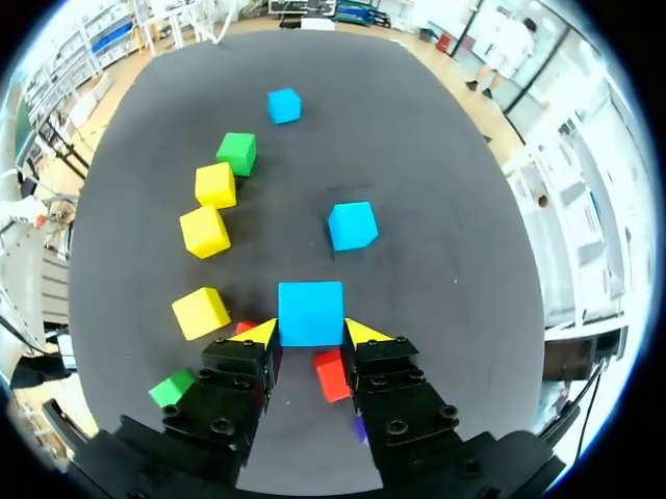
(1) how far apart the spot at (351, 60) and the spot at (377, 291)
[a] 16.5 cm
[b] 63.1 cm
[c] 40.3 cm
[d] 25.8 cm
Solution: c
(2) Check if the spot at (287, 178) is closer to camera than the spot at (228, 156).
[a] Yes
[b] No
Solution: b
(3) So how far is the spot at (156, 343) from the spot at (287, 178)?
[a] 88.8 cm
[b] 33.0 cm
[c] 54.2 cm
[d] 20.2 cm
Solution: d
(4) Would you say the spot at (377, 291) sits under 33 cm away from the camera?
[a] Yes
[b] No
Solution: a
